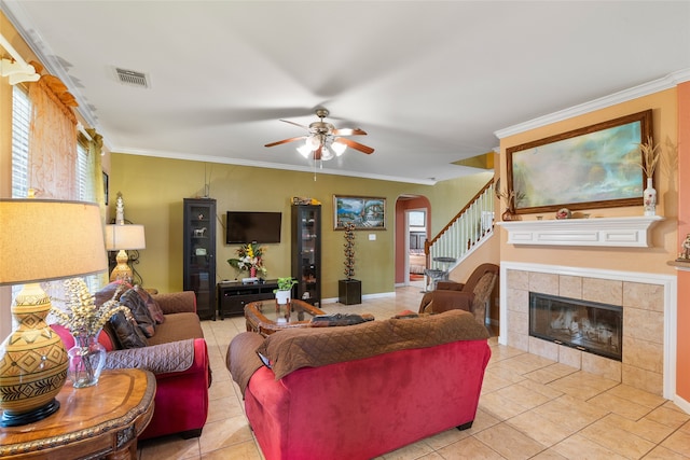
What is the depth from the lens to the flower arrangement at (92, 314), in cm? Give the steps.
Edges: (51, 310), (130, 310)
Real span across the view ≈ 38.8 cm
Span in pixels = 130 - 51 = 79 px
Focal length ≈ 320 px
Depth = focal length × real span / span in pixels = 320 × 38.8 / 79 = 157.2 cm
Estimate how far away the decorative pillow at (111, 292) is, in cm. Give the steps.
Edges: (95, 305), (129, 282)
Real span across the view ≈ 32.9 cm
Span in pixels = √((129 - 95)² + (305 - 282)²) = 41 px
Depth = focal length × real span / span in pixels = 320 × 32.9 / 41 = 256.8 cm
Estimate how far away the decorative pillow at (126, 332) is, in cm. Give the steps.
Edges: (118, 312), (135, 348)
Real span across the view ≈ 25.4 cm
Span in pixels = √((135 - 118)² + (348 - 312)²) = 40 px
Depth = focal length × real span / span in pixels = 320 × 25.4 / 40 = 203.2 cm
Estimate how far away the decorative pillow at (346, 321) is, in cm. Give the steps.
Edges: (311, 320), (374, 318)
Real span across the view ≈ 38.2 cm
Span in pixels = √((374 - 311)² + (320 - 318)²) = 63 px
Depth = focal length × real span / span in pixels = 320 × 38.2 / 63 = 194.0 cm
